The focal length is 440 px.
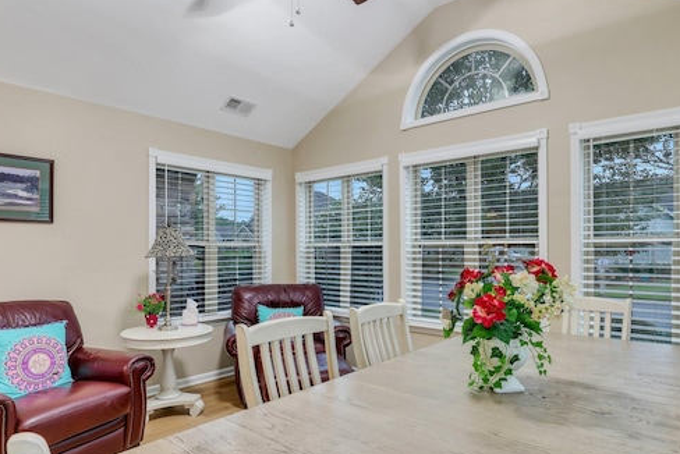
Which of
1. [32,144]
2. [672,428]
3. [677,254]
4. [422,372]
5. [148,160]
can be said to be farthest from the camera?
[148,160]

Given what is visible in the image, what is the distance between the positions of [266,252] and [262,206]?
0.53 meters

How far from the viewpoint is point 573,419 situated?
1.25 metres

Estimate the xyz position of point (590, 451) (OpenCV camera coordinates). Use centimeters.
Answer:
(63, 56, 104)

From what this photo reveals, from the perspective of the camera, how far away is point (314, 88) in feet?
15.3

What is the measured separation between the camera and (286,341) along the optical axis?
1823mm

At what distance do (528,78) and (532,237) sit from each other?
131cm

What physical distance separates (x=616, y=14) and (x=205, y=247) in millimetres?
4074

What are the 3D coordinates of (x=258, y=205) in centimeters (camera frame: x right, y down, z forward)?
(-92, -24, 519)

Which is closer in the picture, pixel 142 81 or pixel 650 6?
pixel 650 6

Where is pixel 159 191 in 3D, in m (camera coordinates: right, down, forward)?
(-1.67, -0.32, 4.31)

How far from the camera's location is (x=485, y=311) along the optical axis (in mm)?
1402

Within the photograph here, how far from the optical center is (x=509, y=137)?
3.59 m

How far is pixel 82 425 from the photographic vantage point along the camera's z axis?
8.53 feet

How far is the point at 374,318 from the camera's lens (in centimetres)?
218

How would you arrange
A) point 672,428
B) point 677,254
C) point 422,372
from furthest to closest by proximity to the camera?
point 677,254 > point 422,372 > point 672,428

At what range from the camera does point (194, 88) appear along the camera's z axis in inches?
163

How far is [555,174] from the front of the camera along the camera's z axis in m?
3.34

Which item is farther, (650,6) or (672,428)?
(650,6)

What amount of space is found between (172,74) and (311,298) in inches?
95.0

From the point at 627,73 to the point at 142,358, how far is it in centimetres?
387

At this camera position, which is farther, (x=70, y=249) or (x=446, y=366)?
(x=70, y=249)

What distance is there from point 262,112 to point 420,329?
272 cm
